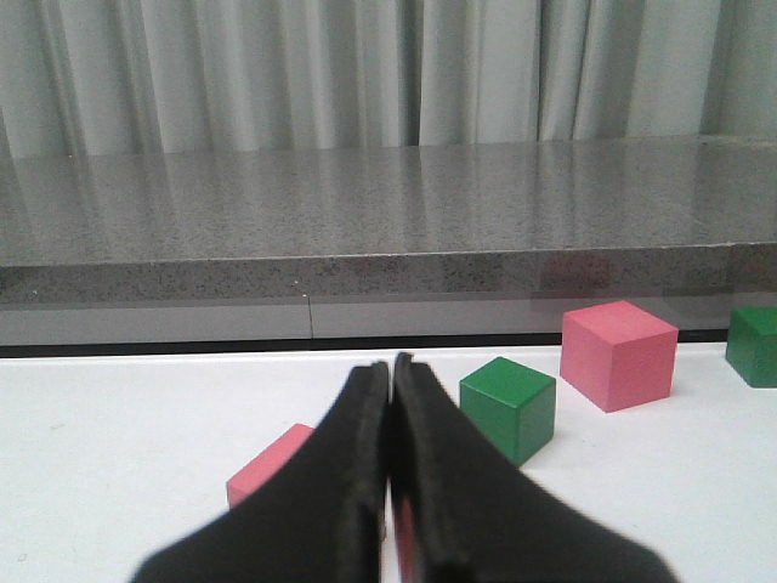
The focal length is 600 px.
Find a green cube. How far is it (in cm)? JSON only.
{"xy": [508, 397], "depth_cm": 39.6}
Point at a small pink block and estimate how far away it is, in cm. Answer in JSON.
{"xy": [619, 349], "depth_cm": 44.0}
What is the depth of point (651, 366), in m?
0.46
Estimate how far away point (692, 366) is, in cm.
51.4
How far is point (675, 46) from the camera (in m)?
1.00
